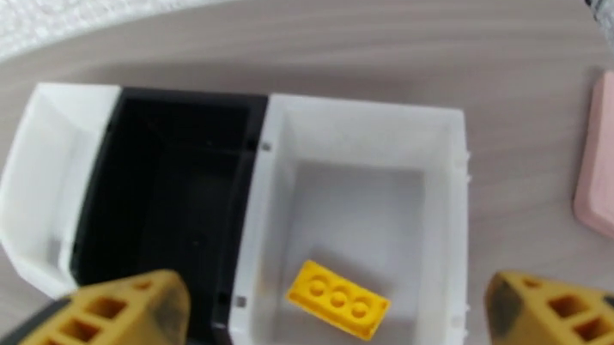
> In the wrist camera image, does the white bin located at 359,187 need to be moved right or left to be at the pink block located at 609,192?
right
> If the robot picked up the yellow lego located at 327,295, which horizontal direction would it need to carry it to reach the pink block located at 609,192?
right
> can you tell me if the white bin located at 359,187 is down or up from the yellow lego located at 327,295 in the picture?
up
> The yellow lego located at 327,295 doesn't move. Which direction in the frame, up or down, does the pink block located at 609,192 have to travel to reach it?
down
